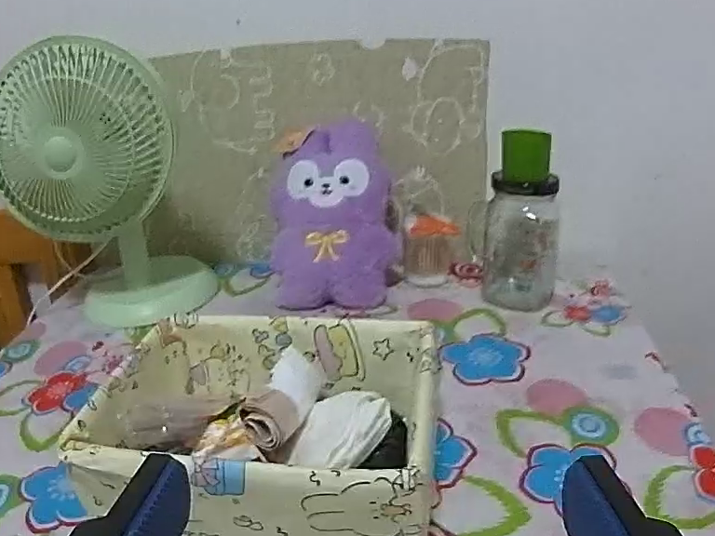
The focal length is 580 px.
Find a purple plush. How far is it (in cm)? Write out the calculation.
Position in the image: (334, 250)
Endpoints: (275, 215), (385, 214)
Span in pixels = √((385 − 275)² + (215 − 214)²) = 110 px
Real span ≈ 12.3 cm
Depth = focal length × real span ÷ span in pixels = 580 × 12.3 ÷ 110 = 64.9 cm
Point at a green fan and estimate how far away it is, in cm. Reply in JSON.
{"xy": [76, 125], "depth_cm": 46.7}
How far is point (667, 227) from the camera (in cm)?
70.0
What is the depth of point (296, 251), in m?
0.610
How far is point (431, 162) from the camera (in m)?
0.692
